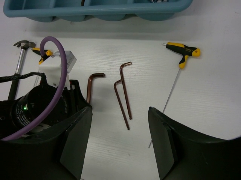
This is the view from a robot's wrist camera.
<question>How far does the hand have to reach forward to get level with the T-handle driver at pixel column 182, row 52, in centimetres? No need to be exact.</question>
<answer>Roughly 20 centimetres.</answer>
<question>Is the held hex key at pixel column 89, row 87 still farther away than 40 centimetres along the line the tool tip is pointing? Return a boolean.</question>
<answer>False</answer>
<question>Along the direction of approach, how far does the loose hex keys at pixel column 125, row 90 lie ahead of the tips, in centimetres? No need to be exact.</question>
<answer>Roughly 16 centimetres.</answer>
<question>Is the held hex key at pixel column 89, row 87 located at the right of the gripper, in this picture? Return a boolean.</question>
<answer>False</answer>
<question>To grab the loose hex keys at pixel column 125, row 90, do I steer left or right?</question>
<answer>Right.</answer>
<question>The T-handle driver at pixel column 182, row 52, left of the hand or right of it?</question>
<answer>Right.</answer>
